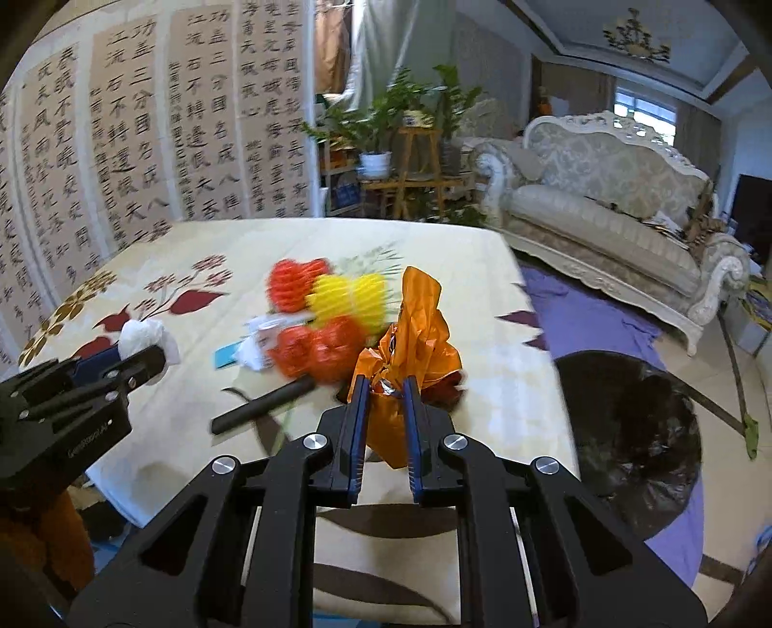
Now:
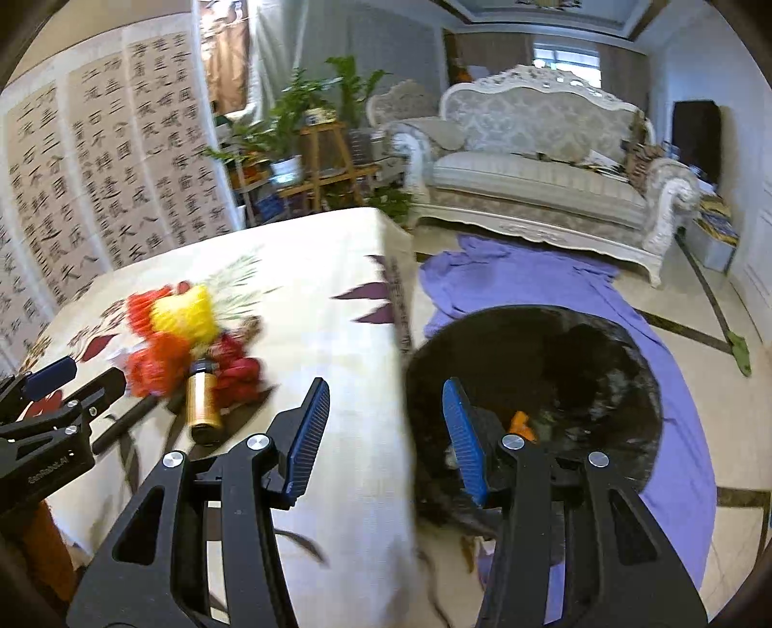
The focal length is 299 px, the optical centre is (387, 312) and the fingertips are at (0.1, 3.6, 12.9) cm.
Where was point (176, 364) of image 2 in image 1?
[356, 351]
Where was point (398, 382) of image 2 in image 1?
[564, 403]
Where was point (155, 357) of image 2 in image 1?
[329, 339]
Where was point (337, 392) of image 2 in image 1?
[524, 403]
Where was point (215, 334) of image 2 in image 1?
[383, 326]
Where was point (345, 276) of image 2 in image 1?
[502, 299]
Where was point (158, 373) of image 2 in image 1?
[333, 356]
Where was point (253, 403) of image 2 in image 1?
[442, 404]
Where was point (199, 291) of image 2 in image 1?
[372, 279]
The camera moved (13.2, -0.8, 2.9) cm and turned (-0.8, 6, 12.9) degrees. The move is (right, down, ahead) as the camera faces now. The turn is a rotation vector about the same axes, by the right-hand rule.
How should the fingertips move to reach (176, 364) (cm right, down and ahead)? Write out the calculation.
Same point in image 1: (356, 351)
Lens distortion: too large to triangulate
Depth by eye ≈ 19.2 cm
Right of the camera ≈ -16.8 cm
Down from the camera ≈ 4.2 cm
Offset = (right, down, depth) − fingertips = (-16.8, 4.2, 19.2) − (0.1, 3.6, 12.9) = (-16.9, 0.6, 6.3) cm
Is that point where the fingertips would close? no
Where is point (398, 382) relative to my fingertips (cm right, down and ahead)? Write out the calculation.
Same point in image 1: (564, 403)
Lens distortion: too large to triangulate
Depth by eye ≈ 19.6 cm
Right of the camera = (x − centre x) × depth / focal length = (398 − 387) × 19.6 / 299 = 0.7 cm
Down from the camera = (y − centre y) × depth / focal length = (382 − 312) × 19.6 / 299 = 4.6 cm
Offset = (right, down, depth) − fingertips = (0.7, 4.6, 19.6) − (0.1, 3.6, 12.9) = (0.6, 1.0, 6.7) cm
Is that point where the fingertips would close? no
